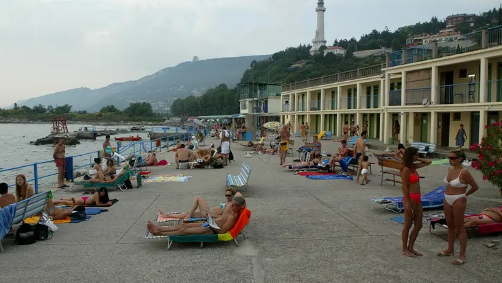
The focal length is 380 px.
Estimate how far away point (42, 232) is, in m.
6.402
